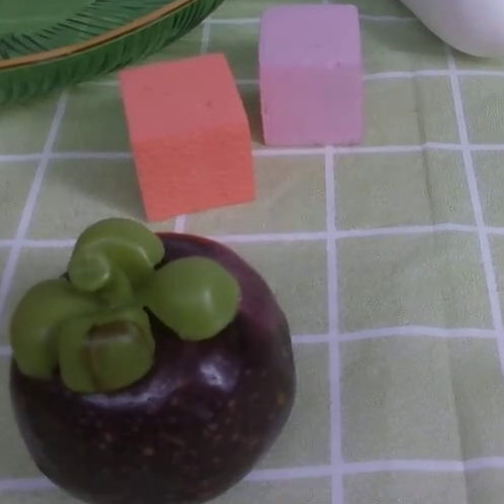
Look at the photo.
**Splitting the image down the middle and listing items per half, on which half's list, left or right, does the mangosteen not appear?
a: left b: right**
b

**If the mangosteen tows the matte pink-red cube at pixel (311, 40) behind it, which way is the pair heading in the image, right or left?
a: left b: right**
a

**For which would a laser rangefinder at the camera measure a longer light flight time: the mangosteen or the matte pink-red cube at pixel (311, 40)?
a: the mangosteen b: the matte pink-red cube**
b

